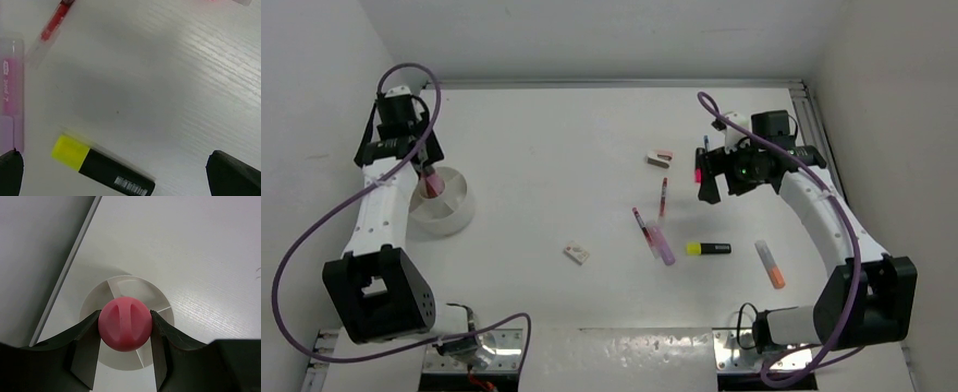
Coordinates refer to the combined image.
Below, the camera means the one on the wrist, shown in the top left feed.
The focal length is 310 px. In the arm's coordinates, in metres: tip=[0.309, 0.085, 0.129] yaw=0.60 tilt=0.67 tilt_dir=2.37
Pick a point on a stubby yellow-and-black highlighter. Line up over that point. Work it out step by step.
Stubby yellow-and-black highlighter: pixel (102, 179)
Spot straight below the gripper: (140, 104)
Offset right in the picture ≈ -0.035 m
Offset up in the picture ≈ -0.072 m
Picture right, in the arm's axes = (cos(yaw), sin(yaw)) = (cos(0.60), sin(0.60)) = (0.825, 0.565)
Picture up, in the arm's axes = (-sin(yaw), cos(yaw)) = (-0.565, 0.825)
Move = offset right · picture right + offset up · picture up = -0.035 · (0.825, 0.565) + (-0.072) · (-0.565, 0.825) = (0.012, -0.079) m
Target = tip + move = (0.309, 0.085) + (0.012, -0.079) = (0.321, 0.006) m
Distance to move = √(0.012² + (-0.079)²) = 0.080 m
Lined up before the move (within 0.02 m)? 0.080 ≥ 0.02, so no
